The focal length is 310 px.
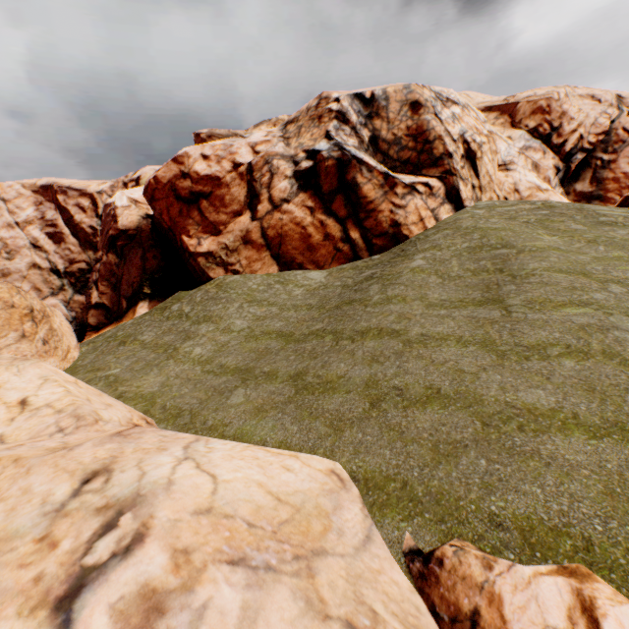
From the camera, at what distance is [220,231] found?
25.9 metres

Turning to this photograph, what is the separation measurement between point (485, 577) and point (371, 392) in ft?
17.9

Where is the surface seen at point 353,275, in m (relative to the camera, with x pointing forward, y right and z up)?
(21.97, 2.71, 2.71)

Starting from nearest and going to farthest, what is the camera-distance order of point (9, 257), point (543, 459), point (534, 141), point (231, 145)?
point (543, 459) < point (231, 145) < point (534, 141) < point (9, 257)

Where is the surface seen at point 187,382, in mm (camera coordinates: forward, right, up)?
(14422, -5836, -3132)

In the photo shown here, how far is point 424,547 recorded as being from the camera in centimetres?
564

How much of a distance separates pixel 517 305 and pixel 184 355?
15.7 metres

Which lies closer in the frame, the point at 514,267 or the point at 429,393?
the point at 429,393

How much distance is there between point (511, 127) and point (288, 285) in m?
37.4

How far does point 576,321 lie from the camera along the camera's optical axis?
34.3 feet

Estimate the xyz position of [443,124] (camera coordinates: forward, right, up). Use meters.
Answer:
(25.81, 10.61, 15.61)

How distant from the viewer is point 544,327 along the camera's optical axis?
10.5 meters

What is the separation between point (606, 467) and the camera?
19.5 feet

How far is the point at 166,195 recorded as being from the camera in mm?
26109

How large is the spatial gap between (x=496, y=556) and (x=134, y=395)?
1435cm

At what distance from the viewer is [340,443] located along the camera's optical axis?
8.50 metres

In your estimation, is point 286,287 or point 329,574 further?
point 286,287

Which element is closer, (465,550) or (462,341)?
(465,550)

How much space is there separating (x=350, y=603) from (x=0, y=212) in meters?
61.3

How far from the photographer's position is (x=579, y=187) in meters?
40.2

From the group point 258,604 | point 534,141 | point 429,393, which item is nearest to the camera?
point 258,604

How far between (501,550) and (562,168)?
46561mm

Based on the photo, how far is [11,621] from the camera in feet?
12.0
